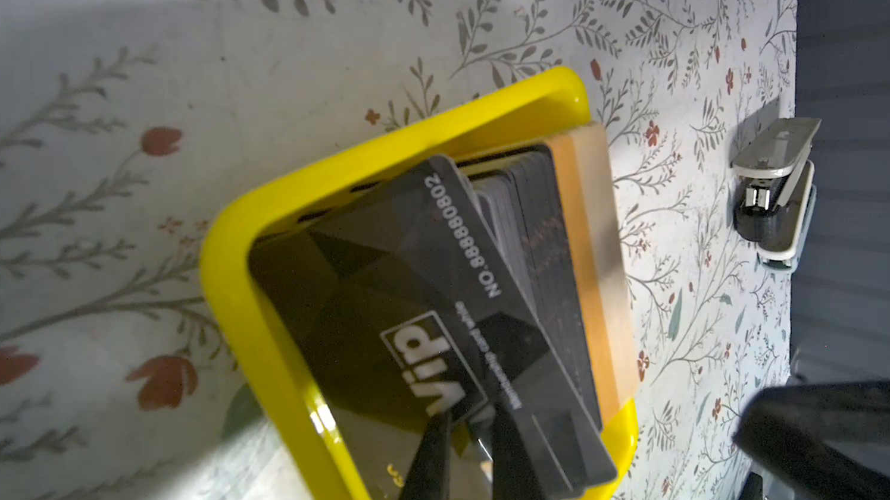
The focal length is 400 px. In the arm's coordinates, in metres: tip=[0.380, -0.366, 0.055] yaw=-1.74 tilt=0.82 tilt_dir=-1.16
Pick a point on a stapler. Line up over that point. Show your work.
Stapler: at (775, 198)
Going straight down, the gripper lands at: (466, 434)
Gap right in the image ≈ 0.331 m
Gap up in the image ≈ 0.044 m
Image right, in the arm's axes = (cos(yaw), sin(yaw)) = (cos(-1.74), sin(-1.74)) = (-0.168, -0.986)
Image up, in the arm's axes = (-sin(yaw), cos(yaw)) = (0.986, -0.168)
Move = gap right × image right + gap up × image up = 0.331 × (-0.168, -0.986) + 0.044 × (0.986, -0.168) = (-0.012, -0.334) m
Target = tip + move = (0.380, -0.366) + (-0.012, -0.334) = (0.368, -0.700) m
Distance to move = √((-0.012)² + (-0.334)²) = 0.334 m
Already lined up (within 0.02 m)? 0.334 ≥ 0.02, so no
